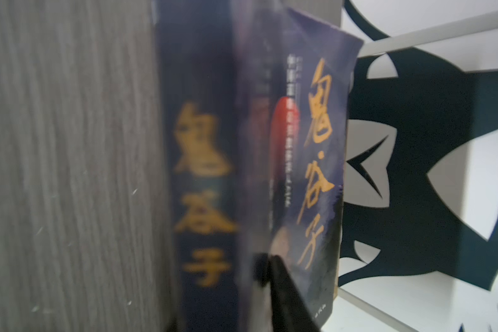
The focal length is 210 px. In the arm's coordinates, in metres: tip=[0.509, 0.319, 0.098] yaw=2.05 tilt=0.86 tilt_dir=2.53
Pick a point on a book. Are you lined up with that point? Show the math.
Book: pixel (308, 137)
Going straight down, the gripper lands at: (246, 266)
Offset right in the image ≈ 0.049 m
Offset up in the image ≈ 0.051 m
Image right, in the arm's axes = (cos(yaw), sin(yaw)) = (cos(2.05), sin(2.05)) = (-0.461, 0.887)
Image up, in the arm's axes = (-sin(yaw), cos(yaw)) = (-0.887, -0.461)
Move = offset right × image right + offset up × image up = 0.049 × (-0.461, 0.887) + 0.051 × (-0.887, -0.461) = (-0.068, 0.020) m
Target = tip + move = (0.509, 0.319) + (-0.068, 0.020) = (0.441, 0.339) m
Distance to move = √((-0.068)² + 0.020²) = 0.071 m
Lined up (within 0.02 m)? 0.071 ≥ 0.02, so no
